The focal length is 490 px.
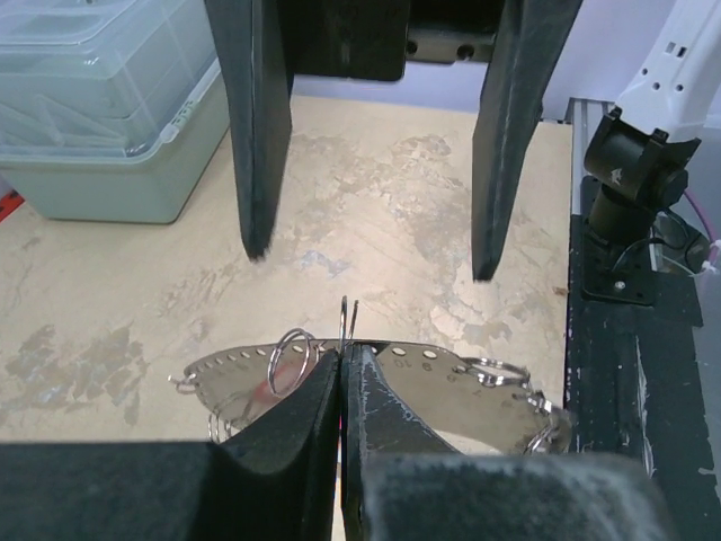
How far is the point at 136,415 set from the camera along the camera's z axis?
1.445ft

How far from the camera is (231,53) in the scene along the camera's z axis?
11.8 centimetres

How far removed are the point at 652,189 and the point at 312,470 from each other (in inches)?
18.67

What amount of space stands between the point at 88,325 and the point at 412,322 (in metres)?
0.340

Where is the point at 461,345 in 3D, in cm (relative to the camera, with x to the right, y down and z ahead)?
(9.8, 7.3, 46.6)

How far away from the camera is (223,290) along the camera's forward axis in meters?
0.534

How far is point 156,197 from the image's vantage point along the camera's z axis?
570 millimetres

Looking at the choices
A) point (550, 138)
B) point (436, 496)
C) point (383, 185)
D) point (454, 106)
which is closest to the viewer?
point (436, 496)

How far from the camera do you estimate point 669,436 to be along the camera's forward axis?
38.3 cm

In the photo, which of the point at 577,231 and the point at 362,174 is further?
the point at 362,174

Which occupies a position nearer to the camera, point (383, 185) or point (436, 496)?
point (436, 496)

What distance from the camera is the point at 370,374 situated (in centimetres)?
11.8

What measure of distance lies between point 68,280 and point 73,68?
0.231m

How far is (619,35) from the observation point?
0.654 m

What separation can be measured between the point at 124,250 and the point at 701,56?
0.606 metres

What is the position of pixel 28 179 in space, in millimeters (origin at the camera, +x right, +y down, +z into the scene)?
(-383, -105, 568)

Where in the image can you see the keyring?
(496,378)

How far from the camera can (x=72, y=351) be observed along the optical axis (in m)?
0.493
